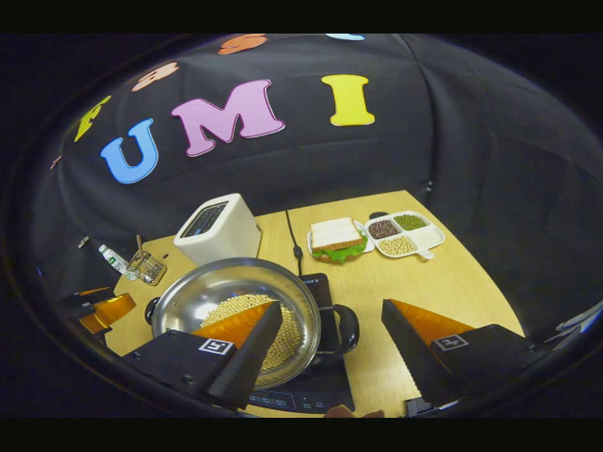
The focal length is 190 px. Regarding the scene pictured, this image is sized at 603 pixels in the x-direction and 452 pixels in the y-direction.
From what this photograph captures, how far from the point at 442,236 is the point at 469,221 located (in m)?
0.548

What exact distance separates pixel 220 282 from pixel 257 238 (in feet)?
0.658

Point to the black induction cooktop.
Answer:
(318, 386)

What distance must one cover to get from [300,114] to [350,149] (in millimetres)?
229

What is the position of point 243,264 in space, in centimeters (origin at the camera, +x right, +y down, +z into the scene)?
(-8.7, 6.2, 26.5)

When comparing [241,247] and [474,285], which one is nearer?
[474,285]

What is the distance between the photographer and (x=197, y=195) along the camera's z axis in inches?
27.55

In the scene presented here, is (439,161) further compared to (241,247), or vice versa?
(439,161)

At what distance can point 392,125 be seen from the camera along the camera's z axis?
20.90 inches

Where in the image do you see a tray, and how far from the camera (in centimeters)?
(406, 233), 36.3 centimeters

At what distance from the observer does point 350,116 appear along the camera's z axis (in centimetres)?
50.6

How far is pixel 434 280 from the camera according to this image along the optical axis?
259mm

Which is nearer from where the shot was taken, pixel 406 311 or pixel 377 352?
pixel 406 311

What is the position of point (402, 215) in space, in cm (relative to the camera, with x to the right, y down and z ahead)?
(24.9, -3.4, 42.4)

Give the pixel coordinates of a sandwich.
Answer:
(335, 238)

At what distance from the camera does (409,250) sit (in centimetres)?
32.5

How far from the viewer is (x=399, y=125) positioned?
52.8cm

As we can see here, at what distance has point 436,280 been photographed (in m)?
0.257

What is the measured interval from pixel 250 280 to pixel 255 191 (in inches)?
19.65

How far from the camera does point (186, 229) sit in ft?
1.163
